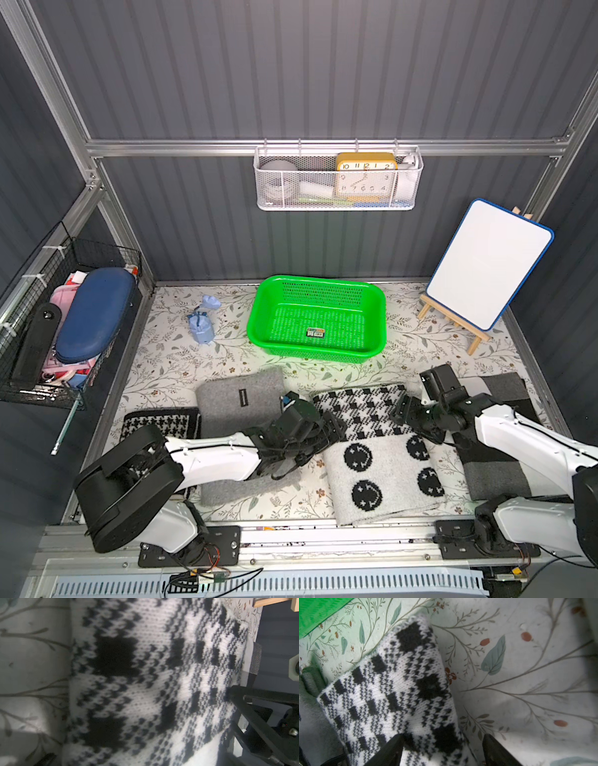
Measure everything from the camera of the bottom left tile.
gripper translation to the knit at pixel (131, 673): 0.003 meters left, 0.049 meters up and 0.008 meters forward
